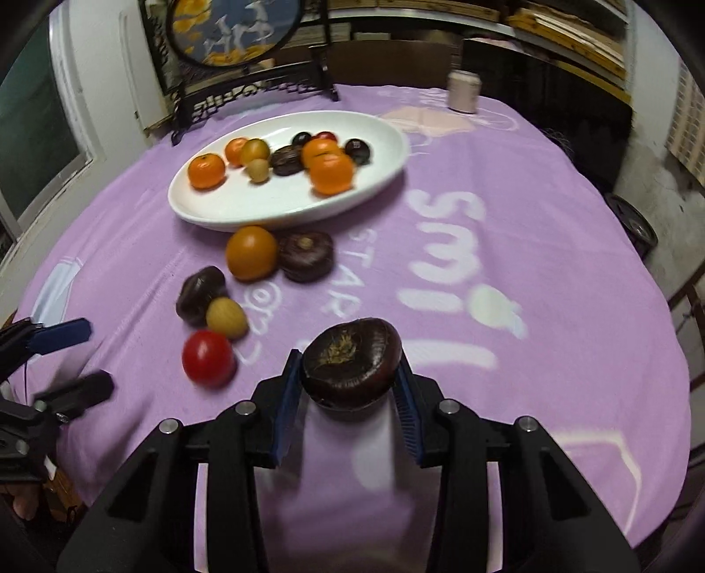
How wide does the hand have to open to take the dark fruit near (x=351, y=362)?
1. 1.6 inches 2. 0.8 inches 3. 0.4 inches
1. 1.6 inches

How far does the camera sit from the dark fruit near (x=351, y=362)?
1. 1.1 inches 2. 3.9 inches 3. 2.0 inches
2. 3.9 inches

